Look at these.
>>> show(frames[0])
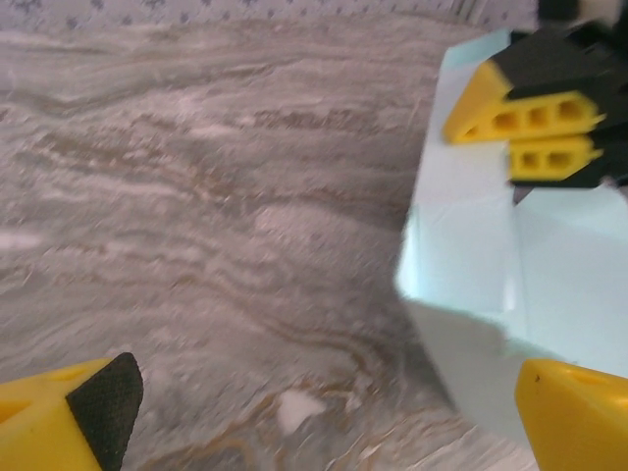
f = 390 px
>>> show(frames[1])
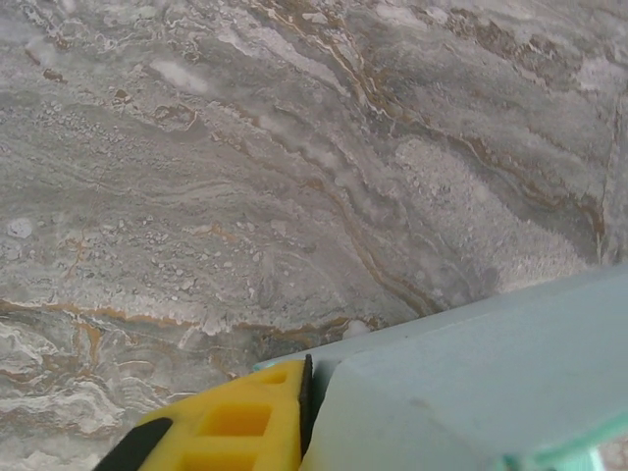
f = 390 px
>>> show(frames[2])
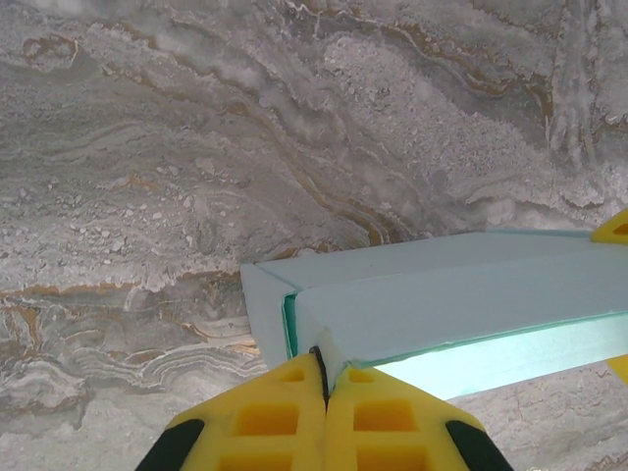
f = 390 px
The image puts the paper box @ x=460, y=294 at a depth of 10.9 centimetres.
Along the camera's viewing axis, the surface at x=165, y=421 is 19.0 centimetres out.
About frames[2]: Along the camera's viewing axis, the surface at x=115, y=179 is 18.3 centimetres out.
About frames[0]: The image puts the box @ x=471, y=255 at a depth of 14.4 centimetres.
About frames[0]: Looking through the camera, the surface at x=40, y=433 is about 6.4 centimetres away.
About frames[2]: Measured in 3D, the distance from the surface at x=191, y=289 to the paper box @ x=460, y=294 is 13.5 centimetres.
